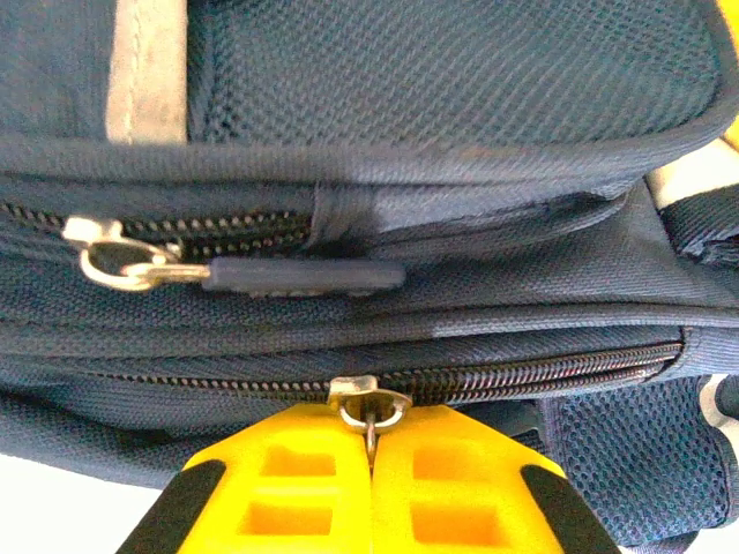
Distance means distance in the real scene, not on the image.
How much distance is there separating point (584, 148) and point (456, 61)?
2.8 cm

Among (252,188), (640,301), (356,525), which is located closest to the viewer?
(356,525)

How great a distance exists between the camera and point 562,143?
7.5cm

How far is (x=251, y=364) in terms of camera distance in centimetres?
8.4

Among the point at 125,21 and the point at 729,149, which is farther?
the point at 729,149

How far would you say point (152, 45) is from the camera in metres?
0.08

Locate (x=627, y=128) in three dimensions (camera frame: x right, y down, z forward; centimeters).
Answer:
(4.4, -2.5, 7.6)

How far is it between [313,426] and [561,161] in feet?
0.20

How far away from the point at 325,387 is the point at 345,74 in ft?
0.19

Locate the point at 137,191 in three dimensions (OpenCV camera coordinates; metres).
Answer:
(-0.036, -0.013, 0.070)

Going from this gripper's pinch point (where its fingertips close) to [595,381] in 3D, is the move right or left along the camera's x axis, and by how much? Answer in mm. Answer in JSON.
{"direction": "right", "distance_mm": 47}

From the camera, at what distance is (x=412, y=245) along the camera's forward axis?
8.8cm

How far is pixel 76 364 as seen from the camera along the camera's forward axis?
3.21 inches

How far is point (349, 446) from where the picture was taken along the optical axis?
69 millimetres

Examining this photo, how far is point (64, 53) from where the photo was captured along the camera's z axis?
76mm

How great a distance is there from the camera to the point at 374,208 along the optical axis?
0.252 feet

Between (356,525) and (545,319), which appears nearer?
(356,525)

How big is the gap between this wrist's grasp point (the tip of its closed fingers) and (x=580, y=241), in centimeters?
5.7

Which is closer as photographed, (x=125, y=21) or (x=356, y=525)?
(x=356, y=525)

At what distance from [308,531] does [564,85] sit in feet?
0.27

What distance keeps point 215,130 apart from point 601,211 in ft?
0.24

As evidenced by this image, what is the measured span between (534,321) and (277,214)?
5.2cm

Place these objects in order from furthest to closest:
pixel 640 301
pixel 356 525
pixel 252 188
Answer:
pixel 640 301
pixel 252 188
pixel 356 525

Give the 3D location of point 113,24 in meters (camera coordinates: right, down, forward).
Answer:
(-0.044, -0.044, 0.078)

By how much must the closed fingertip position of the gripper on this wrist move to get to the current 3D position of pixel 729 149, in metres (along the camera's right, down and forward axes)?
(0.084, -0.059, 0.010)

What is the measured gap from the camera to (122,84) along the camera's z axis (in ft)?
0.25
